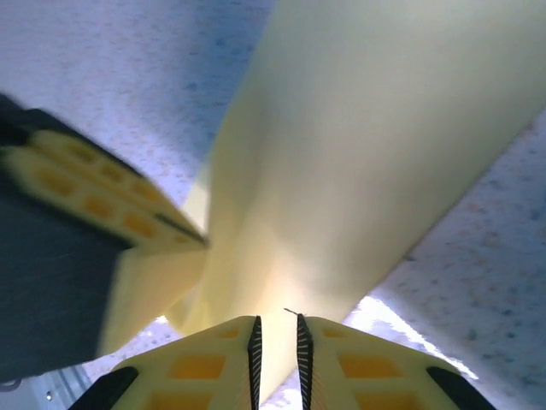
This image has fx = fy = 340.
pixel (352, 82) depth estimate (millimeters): 112
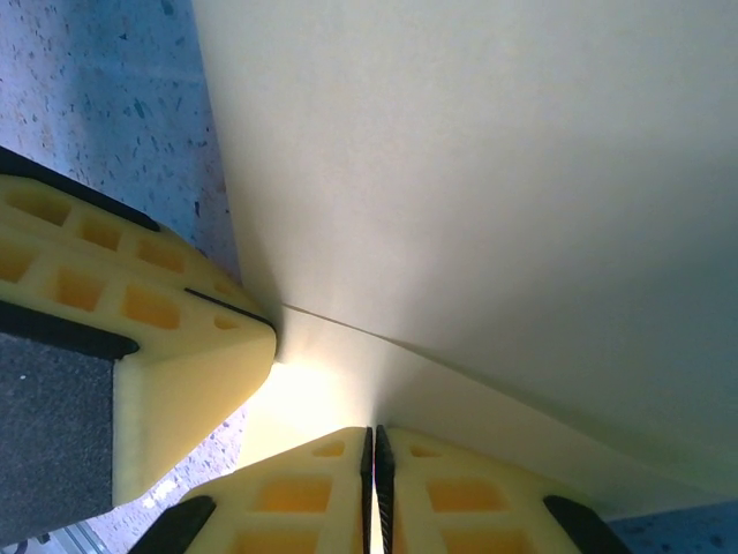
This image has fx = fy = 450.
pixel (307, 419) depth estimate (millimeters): 106
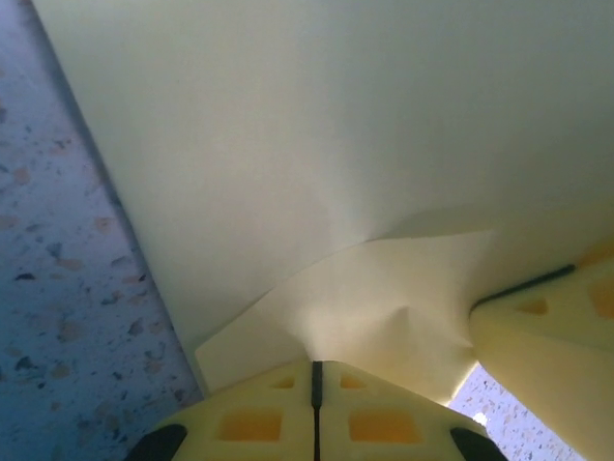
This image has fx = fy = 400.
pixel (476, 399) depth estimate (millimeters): 137
